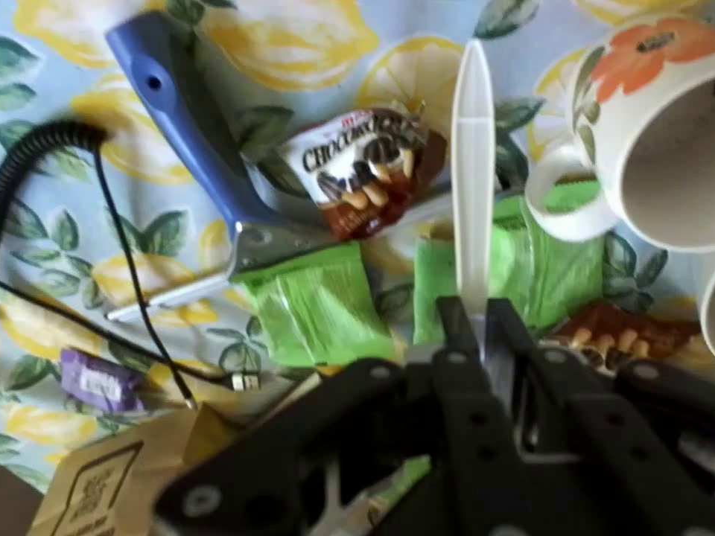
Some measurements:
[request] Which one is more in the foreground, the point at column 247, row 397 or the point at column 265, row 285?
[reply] point at column 265, row 285
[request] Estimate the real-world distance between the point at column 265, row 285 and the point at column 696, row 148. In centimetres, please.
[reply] 25.5
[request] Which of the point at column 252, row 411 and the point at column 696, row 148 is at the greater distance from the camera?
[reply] point at column 252, row 411
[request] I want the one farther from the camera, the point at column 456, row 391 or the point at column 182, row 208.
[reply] point at column 182, row 208
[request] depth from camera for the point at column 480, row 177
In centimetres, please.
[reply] 14.7
